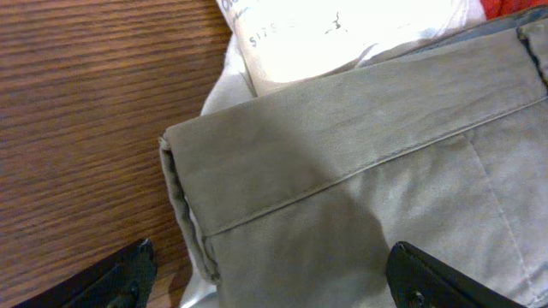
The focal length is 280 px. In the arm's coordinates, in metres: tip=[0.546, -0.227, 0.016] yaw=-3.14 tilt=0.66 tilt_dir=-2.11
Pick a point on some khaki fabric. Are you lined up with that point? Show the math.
Khaki fabric: pixel (389, 154)
Where the gripper would land, going straight down: (271, 255)
Error right in the picture ~ 0.041 m
Error up in the picture ~ 0.036 m
Picture right, in the arm's axes = (cos(yaw), sin(yaw)) = (cos(-3.14), sin(-3.14)) = (-1.000, -0.002)
Picture up, in the arm's axes = (-sin(yaw), cos(yaw)) = (0.002, -1.000)
Move = error right * picture right + error up * picture up = 0.041 * (-1.000, -0.002) + 0.036 * (0.002, -1.000) = (-0.041, -0.036) m
Goal = tip + move = (0.546, -0.227) + (-0.041, -0.036) = (0.505, -0.263) m
Length of the move = sqrt((-0.041)**2 + (-0.036)**2) = 0.055 m
Lined up (within 0.02 m)? 0.055 >= 0.02, so no
